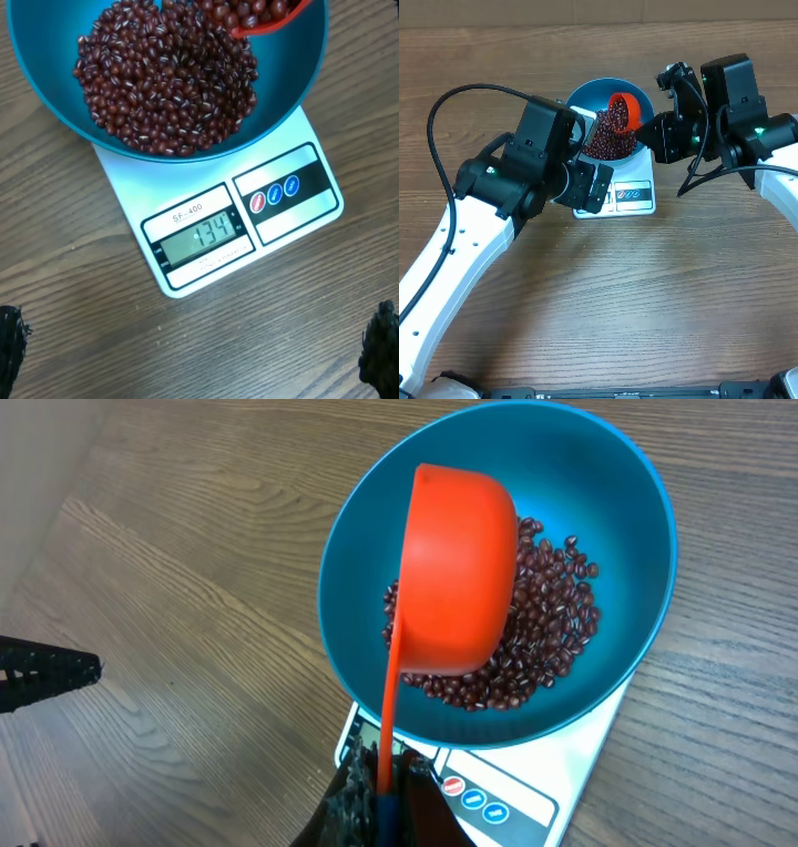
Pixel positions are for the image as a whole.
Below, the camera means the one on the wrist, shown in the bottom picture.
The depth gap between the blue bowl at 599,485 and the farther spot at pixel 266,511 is 23.0 cm.
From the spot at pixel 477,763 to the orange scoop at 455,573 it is 16.9 cm.
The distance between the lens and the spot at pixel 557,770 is 21.9 cm.
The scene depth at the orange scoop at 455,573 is 10.7 cm.
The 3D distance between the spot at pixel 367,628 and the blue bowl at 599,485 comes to 14.5 cm.
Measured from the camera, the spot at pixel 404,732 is 18.1 cm away.
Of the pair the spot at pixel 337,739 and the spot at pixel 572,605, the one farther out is the spot at pixel 337,739.
